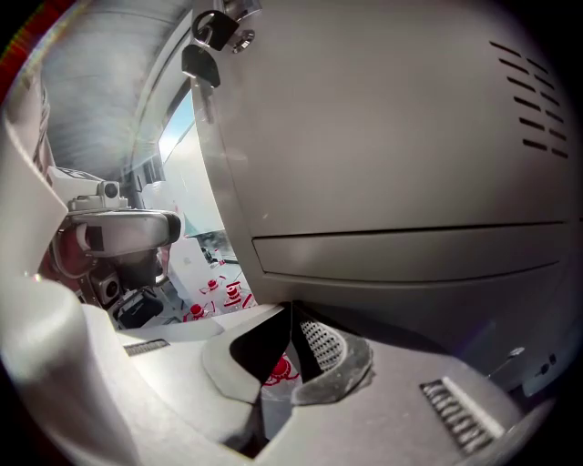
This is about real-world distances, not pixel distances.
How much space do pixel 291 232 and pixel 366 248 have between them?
0.042 metres

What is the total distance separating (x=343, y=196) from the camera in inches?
2.38

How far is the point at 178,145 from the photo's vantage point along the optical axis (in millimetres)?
1246

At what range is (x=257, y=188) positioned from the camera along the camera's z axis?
7.9 centimetres

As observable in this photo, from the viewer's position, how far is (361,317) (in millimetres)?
83

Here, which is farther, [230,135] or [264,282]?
[264,282]

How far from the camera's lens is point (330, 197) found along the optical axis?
0.209ft

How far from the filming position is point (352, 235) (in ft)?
0.217

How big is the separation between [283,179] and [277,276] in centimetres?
6.9

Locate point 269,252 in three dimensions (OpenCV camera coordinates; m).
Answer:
(-0.017, 0.014, 0.096)

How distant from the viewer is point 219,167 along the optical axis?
0.087 metres

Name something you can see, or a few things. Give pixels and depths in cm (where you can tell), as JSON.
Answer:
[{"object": "locker door", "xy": [382, 165], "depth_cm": 4.8}, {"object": "key", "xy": [211, 41]}]

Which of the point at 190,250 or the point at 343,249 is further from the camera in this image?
the point at 190,250

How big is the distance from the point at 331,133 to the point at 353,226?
0.044 metres

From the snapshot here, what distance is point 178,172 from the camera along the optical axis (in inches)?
55.30

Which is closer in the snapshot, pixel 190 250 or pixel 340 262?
pixel 340 262

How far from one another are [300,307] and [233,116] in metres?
0.139

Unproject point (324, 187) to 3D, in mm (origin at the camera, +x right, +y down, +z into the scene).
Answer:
(15, -21, 63)
